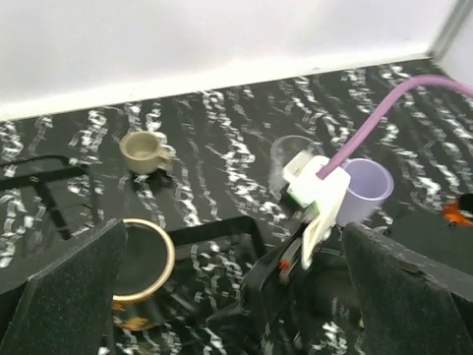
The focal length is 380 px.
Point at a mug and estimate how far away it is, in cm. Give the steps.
Location: (145, 155)
Edge pixels: (142, 131), (148, 173)
Size in the image = √((148 - 142)² + (173 - 131)²) = 42 px
Physical size ≈ 7.7 cm
Depth = focal length · physical size / size in the image = 380 · 7.7 / 42 = 69.7 cm
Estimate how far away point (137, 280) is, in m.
0.421
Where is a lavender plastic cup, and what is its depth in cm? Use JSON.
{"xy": [370, 179], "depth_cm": 61.2}
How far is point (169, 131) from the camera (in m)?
0.746
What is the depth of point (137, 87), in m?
0.794
